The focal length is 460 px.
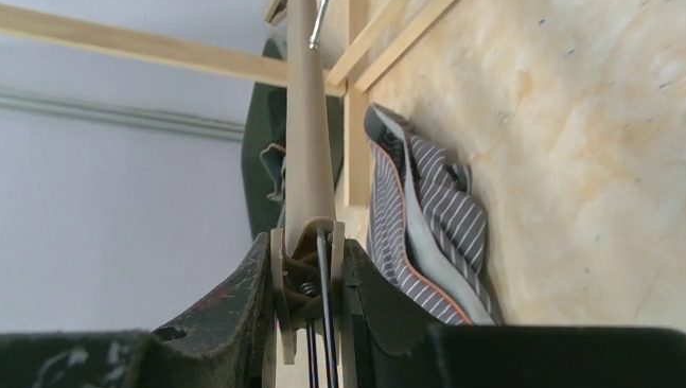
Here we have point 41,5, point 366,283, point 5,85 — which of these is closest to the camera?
point 366,283

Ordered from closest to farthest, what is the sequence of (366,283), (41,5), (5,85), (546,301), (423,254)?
(366,283), (546,301), (423,254), (41,5), (5,85)

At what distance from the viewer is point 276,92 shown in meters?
0.746

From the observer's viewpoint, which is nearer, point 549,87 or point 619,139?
point 619,139

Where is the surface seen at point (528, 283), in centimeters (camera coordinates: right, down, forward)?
(10.6, 5.1, 26.7)

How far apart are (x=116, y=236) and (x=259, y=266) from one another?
0.834 m

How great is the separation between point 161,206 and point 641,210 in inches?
33.46

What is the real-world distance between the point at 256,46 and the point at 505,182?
2.116ft

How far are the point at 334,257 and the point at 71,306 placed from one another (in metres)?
0.802

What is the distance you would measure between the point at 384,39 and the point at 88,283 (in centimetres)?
66.5

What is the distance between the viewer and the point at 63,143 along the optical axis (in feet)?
2.855

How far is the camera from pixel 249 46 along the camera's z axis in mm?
821

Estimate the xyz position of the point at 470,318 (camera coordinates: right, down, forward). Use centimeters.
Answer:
(7.8, 7.6, 28.4)

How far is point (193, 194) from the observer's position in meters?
0.937

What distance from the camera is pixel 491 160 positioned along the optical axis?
0.307 meters

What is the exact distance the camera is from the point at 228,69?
0.448 meters

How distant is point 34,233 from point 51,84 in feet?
0.991

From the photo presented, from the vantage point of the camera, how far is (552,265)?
0.828 ft

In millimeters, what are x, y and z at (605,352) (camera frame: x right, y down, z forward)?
(19, 12, 34)

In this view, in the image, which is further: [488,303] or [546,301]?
[488,303]

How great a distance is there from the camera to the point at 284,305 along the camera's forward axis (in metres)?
0.126

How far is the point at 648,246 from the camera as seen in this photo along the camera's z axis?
20.6 centimetres

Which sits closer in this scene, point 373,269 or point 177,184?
point 373,269
